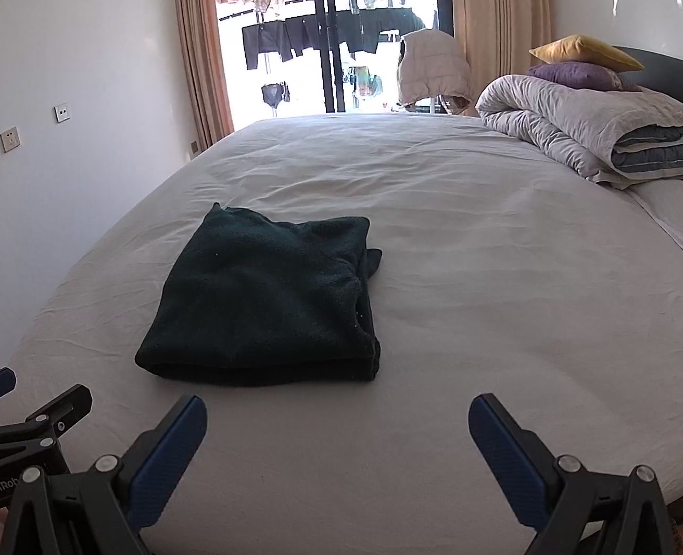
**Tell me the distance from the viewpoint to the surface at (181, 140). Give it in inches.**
It's about 77.5 in away.

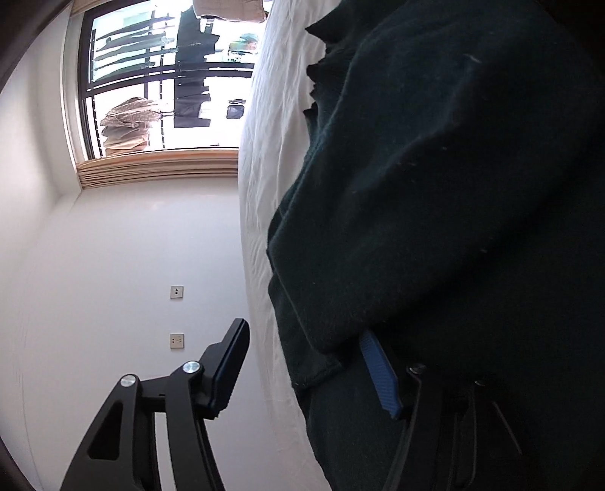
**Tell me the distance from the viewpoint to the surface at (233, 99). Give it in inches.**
It's about 103.1 in away.

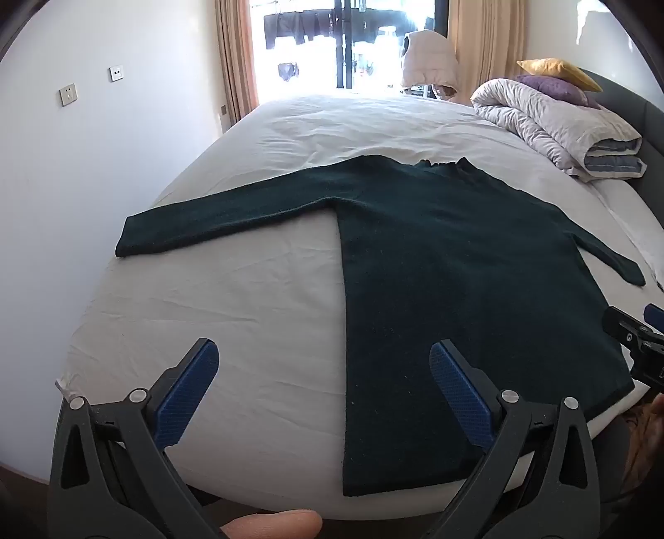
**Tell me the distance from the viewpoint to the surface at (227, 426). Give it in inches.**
It's about 7.6 in away.

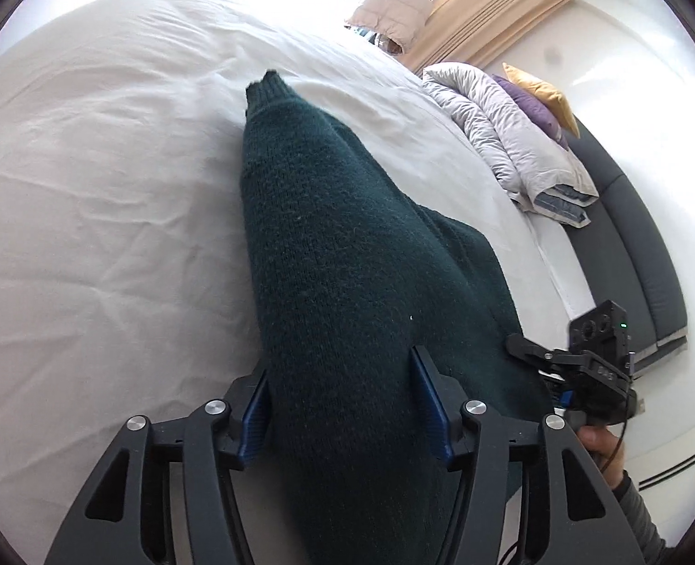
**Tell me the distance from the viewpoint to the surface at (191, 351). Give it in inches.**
It's about 4.0 in away.

